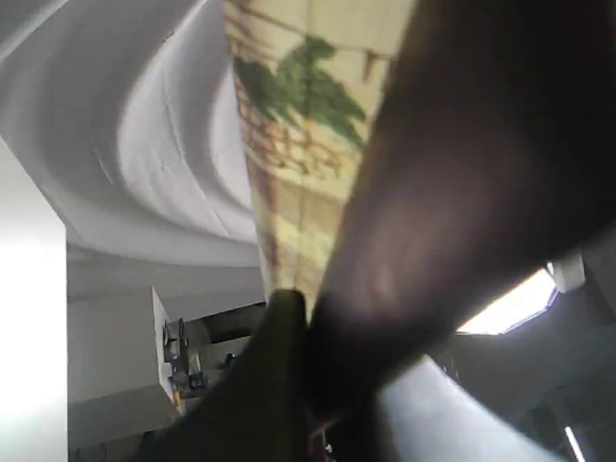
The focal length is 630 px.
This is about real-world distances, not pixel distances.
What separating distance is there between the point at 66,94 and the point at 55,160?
300 mm

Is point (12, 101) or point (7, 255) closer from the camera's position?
point (7, 255)

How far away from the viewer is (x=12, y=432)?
63.3cm

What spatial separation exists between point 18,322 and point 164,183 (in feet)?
5.145

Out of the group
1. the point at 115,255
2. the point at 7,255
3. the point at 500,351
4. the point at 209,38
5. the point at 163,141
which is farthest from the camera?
the point at 500,351

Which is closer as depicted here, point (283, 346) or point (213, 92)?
point (283, 346)

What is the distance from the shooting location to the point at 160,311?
2611 millimetres

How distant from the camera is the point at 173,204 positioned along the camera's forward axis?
233.7cm

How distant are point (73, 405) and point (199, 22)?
4.560 feet

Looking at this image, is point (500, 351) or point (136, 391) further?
point (500, 351)

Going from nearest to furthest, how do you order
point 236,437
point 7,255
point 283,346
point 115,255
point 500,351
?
point 236,437 → point 283,346 → point 7,255 → point 115,255 → point 500,351

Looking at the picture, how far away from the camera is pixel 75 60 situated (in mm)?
1641

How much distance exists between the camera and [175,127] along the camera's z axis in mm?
2002

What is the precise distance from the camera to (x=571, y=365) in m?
5.163

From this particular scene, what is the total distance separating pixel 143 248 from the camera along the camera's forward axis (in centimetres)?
253.1

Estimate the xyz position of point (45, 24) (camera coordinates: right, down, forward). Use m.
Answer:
(-0.627, -0.494, 1.493)

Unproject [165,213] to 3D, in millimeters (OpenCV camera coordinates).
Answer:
(-530, -67, 2356)

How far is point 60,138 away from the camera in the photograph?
1881mm

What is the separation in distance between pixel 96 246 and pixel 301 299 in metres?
2.465

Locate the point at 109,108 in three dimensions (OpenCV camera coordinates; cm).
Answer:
(-57.2, -35.5, 181.2)

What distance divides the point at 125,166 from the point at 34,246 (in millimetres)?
1309

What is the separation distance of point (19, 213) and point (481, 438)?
77.4 cm

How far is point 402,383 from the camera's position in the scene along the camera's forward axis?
0.085m
